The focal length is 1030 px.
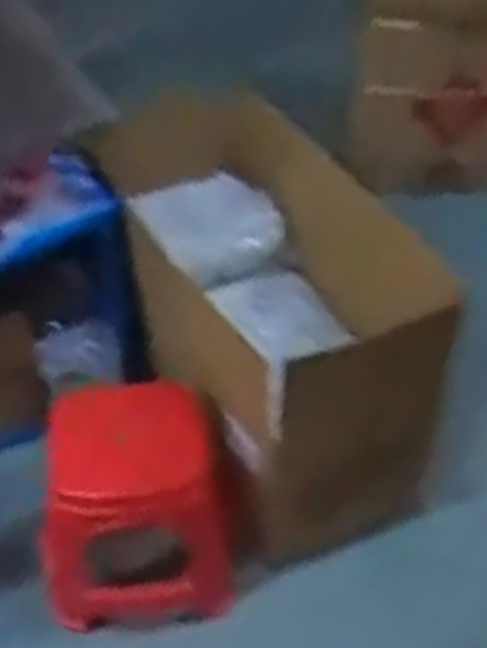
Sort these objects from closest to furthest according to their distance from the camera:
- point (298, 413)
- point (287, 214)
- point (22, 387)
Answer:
point (298, 413) → point (22, 387) → point (287, 214)

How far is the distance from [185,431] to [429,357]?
0.373 metres

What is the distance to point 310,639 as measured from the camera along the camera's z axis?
160.0cm

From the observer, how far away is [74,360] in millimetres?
1781

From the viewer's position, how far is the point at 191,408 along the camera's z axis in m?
1.547

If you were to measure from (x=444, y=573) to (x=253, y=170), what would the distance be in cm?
77.6

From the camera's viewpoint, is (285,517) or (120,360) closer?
(285,517)

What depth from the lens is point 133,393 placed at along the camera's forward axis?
1534mm

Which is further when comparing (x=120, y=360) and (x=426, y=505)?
(x=120, y=360)

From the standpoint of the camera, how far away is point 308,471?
160.5 cm

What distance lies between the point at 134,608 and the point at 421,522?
1.555 ft

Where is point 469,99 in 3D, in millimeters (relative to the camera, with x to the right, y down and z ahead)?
(486, -481, 2376)

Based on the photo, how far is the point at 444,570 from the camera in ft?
5.312

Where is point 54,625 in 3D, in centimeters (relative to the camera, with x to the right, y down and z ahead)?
(-29.4, 47.1, 156.0)

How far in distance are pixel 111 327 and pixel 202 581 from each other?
18.98 inches

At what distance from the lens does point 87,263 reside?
1.742 m

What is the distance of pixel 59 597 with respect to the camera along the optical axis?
5.074 feet

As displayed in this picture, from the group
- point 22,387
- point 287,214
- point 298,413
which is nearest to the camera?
point 298,413

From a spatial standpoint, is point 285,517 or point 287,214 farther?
point 287,214

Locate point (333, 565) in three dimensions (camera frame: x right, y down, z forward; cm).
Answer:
(14.3, 38.4, 162.3)

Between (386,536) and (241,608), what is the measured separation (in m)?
0.258

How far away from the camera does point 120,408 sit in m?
1.536

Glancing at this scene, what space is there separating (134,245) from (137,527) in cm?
48.5
